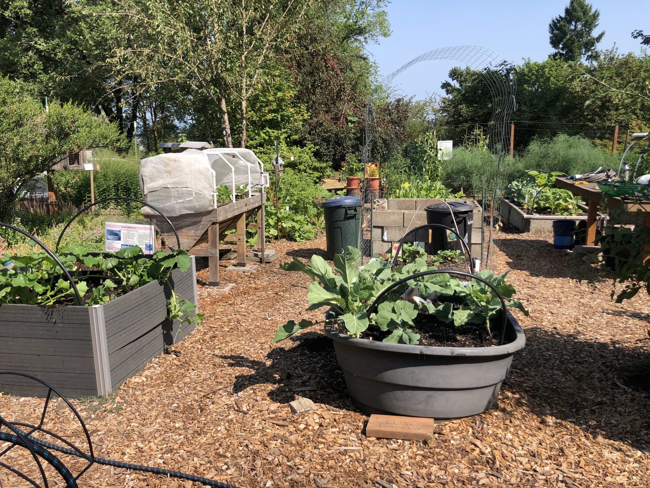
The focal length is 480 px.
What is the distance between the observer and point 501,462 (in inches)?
89.8

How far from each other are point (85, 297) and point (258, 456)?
197 centimetres

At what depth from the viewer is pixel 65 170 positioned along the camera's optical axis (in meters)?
11.6

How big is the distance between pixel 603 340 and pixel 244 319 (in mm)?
3069

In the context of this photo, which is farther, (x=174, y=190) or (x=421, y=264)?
(x=174, y=190)

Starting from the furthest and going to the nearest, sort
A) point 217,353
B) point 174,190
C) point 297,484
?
point 174,190
point 217,353
point 297,484

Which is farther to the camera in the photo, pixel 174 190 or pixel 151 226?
pixel 174 190

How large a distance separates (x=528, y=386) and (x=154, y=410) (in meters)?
2.33

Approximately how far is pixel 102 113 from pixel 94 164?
9.42 metres

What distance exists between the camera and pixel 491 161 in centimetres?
1013

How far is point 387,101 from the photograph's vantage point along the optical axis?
16.7 metres

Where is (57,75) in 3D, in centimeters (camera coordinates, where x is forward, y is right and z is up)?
(1773, -993, 622)

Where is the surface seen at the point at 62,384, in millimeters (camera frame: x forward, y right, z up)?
(3000, -1643, -878)

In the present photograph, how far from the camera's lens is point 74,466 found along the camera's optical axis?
7.69 ft

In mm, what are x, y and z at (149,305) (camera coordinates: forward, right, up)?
(3447, -1265, -443)

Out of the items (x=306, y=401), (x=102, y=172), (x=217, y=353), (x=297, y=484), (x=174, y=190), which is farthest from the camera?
(x=102, y=172)

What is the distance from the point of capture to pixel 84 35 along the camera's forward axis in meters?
17.1

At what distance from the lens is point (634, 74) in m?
17.1

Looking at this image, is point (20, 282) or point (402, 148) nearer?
point (20, 282)

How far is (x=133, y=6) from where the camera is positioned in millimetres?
9398

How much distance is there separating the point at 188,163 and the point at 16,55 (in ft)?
55.9

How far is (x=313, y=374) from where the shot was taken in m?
3.23

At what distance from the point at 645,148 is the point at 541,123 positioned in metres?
18.3
